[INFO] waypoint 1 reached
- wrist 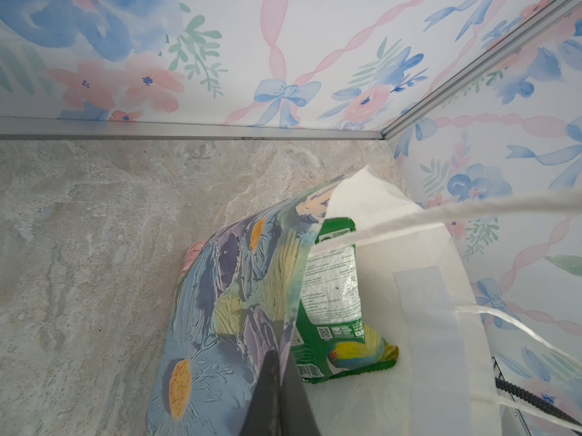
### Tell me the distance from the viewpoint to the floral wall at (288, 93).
~46.7 cm

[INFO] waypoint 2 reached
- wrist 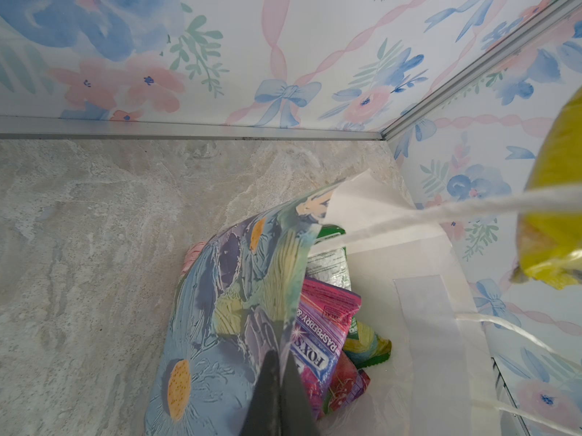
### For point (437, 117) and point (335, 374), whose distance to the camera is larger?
point (437, 117)

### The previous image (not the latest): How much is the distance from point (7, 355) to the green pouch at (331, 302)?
~29.3 cm

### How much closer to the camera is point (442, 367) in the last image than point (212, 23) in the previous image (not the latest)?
8.6 cm

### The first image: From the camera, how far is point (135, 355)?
~26.1 cm

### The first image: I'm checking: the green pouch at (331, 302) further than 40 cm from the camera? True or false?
false

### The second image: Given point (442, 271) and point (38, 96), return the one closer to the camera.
point (442, 271)

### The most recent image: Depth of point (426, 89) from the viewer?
~70.5 cm

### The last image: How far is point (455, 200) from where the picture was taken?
~76.0 cm

